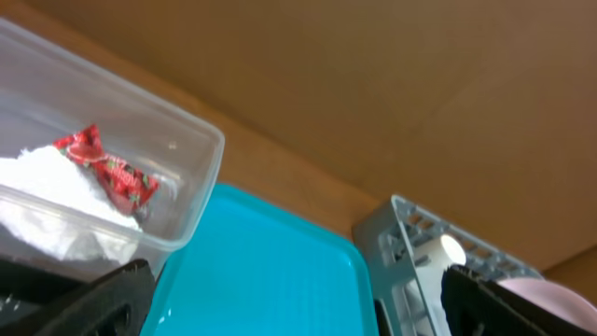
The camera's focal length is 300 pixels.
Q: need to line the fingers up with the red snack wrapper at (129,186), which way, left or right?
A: left
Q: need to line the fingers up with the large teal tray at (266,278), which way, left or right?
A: left
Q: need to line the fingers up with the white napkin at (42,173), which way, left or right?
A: left
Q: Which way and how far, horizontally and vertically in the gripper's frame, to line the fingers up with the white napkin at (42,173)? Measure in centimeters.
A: left by 25.3 centimeters, then down by 6.1 centimeters
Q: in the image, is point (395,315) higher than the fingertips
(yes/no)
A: no
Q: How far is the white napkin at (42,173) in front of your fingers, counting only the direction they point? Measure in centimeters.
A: 19.1 centimeters
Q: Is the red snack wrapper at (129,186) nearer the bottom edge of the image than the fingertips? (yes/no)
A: no
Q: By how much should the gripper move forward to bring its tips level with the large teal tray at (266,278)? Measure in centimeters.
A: 22.4 centimeters
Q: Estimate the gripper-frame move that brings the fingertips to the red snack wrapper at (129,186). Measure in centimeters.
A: left by 18.2 centimeters, then down by 8.6 centimeters, then forward by 20.9 centimeters
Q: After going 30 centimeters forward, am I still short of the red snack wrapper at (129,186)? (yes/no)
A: no
